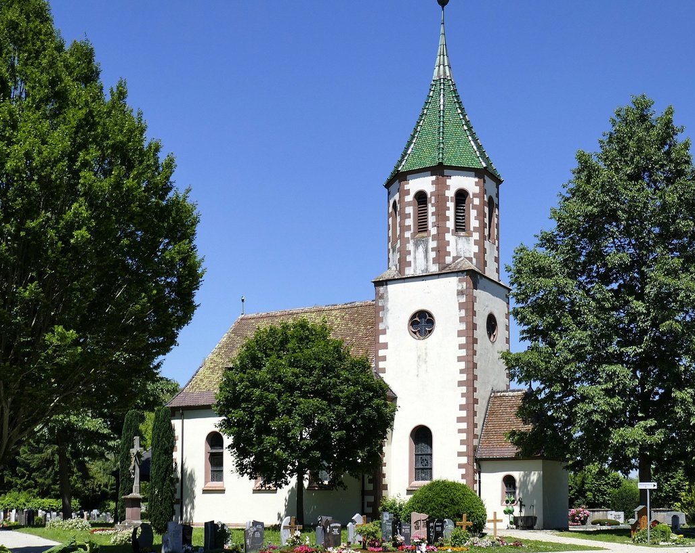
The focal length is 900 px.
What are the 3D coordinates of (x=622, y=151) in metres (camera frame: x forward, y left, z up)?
(33.41, -10.18, 4.63)

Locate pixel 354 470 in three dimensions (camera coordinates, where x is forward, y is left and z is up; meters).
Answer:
(33.12, -0.26, -7.06)

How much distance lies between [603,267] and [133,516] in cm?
1999

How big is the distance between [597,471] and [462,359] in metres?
6.72

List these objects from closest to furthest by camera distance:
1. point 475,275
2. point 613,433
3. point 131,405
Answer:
point 131,405 → point 613,433 → point 475,275

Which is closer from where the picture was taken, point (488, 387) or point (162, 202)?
point (162, 202)

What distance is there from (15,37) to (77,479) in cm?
3444

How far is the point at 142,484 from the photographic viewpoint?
55.1m

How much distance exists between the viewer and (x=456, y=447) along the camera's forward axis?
1375 inches

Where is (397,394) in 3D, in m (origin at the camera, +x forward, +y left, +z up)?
(36.53, -2.01, -4.75)

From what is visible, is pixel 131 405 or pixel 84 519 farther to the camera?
pixel 84 519

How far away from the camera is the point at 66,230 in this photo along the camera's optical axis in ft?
66.0

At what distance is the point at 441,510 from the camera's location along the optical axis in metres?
30.2

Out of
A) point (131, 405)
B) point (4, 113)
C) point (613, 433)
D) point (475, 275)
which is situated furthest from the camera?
point (475, 275)

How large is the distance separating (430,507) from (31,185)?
57.8ft

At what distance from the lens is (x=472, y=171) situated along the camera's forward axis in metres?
37.9

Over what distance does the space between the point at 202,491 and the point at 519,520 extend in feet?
46.2

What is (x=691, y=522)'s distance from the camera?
41.6 m

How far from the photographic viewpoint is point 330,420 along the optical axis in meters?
32.0

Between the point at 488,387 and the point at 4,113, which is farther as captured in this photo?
the point at 488,387

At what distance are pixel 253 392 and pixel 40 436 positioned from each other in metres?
18.2

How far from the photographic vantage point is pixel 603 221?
109 feet

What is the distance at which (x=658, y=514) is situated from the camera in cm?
3769
